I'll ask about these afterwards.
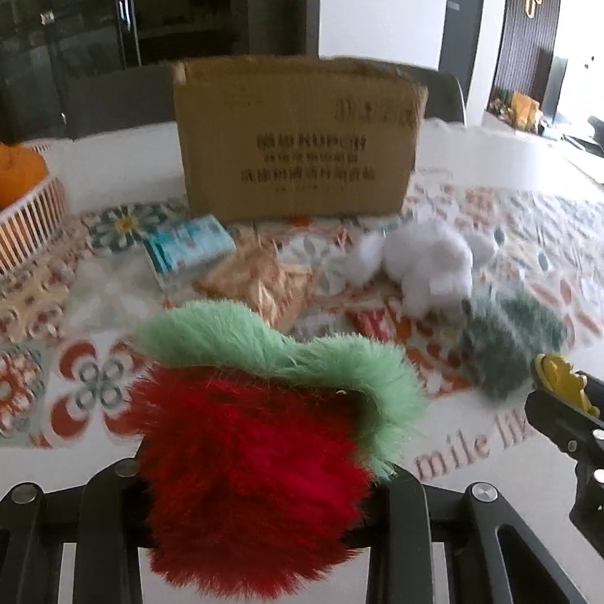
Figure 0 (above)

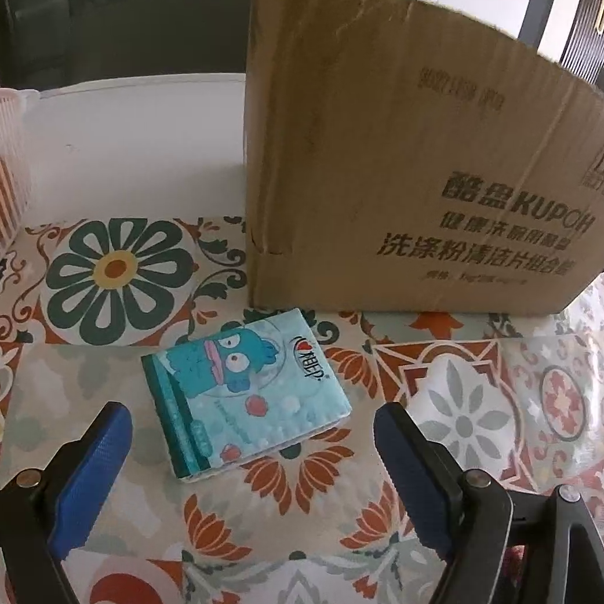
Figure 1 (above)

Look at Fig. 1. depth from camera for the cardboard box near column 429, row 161 ~10.3 centimetres
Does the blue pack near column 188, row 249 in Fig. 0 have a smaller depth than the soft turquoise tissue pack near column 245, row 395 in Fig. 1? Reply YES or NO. NO
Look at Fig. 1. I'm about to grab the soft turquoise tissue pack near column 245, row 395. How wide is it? ~7.0 centimetres
